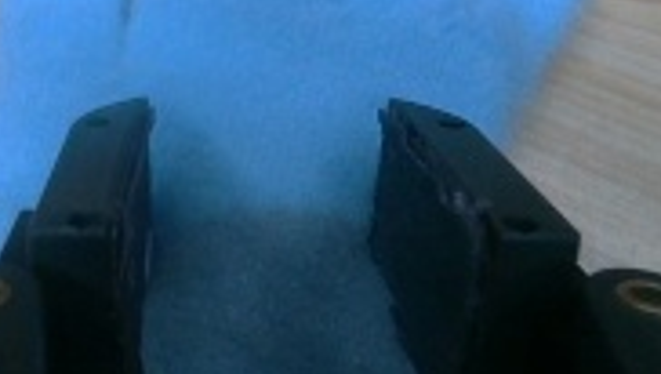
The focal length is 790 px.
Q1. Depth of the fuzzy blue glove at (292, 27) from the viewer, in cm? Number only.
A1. 10.4

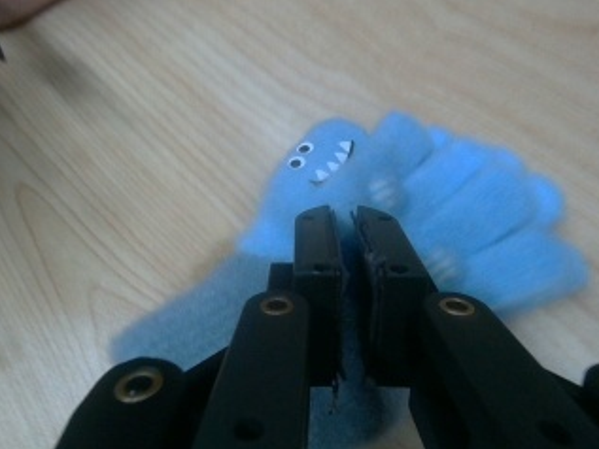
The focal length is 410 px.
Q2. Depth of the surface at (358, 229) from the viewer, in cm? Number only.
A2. 9.6

